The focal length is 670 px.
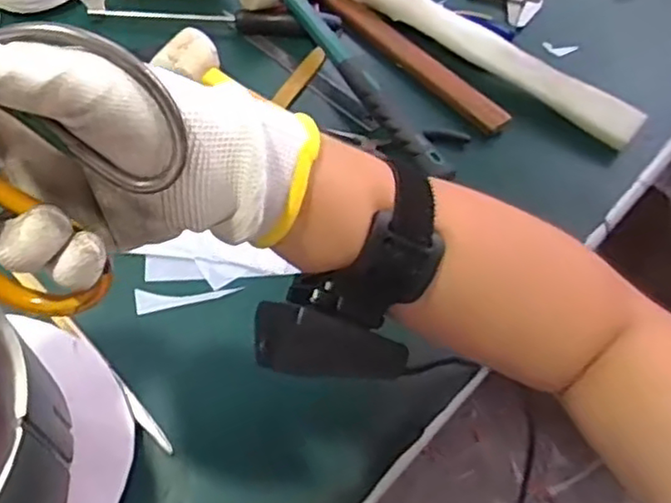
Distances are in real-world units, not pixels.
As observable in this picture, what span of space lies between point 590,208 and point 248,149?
0.46m

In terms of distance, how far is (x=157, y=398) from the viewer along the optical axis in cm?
46.6

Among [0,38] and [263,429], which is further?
[263,429]

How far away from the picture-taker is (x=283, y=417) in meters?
0.47

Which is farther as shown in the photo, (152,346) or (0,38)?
(152,346)

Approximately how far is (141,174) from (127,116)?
0.03 meters

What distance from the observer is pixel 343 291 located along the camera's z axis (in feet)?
0.99

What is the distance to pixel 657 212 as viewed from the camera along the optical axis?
993 millimetres

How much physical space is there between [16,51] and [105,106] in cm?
3.5

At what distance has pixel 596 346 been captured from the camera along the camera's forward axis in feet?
1.10

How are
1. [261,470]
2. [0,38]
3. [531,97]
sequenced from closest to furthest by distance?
1. [0,38]
2. [261,470]
3. [531,97]

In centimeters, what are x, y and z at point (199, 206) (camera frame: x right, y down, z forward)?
(-5.4, -1.8, 25.6)

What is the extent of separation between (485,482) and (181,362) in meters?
0.85

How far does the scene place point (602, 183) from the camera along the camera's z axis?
24.08 inches

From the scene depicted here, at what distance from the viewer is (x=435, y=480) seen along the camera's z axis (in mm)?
1212

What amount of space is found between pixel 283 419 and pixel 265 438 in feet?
0.06

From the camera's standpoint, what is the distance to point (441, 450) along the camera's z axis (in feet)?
3.99

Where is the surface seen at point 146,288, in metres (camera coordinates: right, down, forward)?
(-0.147, 0.028, 0.505)

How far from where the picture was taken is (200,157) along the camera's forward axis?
24.1cm

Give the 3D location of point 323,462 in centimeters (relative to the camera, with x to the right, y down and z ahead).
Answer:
(-1.3, 13.5, 46.4)

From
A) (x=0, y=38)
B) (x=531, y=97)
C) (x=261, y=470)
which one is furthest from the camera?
(x=531, y=97)

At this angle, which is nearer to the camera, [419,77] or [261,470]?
[261,470]

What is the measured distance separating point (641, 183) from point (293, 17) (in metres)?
0.34
